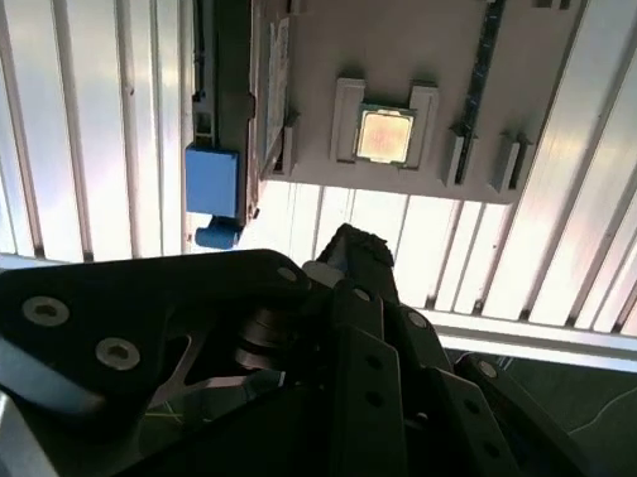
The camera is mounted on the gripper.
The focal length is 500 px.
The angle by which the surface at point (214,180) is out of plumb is 89°.
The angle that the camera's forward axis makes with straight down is 25°.
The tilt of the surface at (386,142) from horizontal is 0°.
